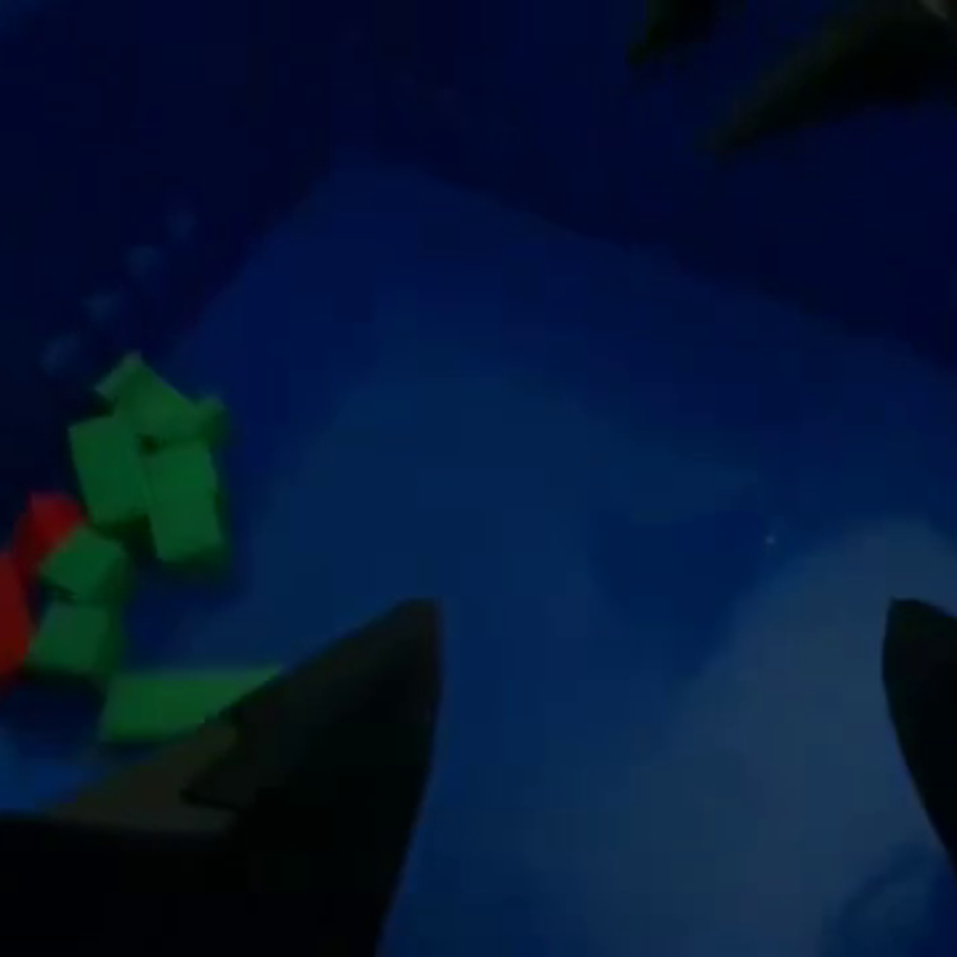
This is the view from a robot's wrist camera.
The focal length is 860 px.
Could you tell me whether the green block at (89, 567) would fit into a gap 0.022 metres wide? no
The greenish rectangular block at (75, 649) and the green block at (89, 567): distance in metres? approx. 0.040 metres
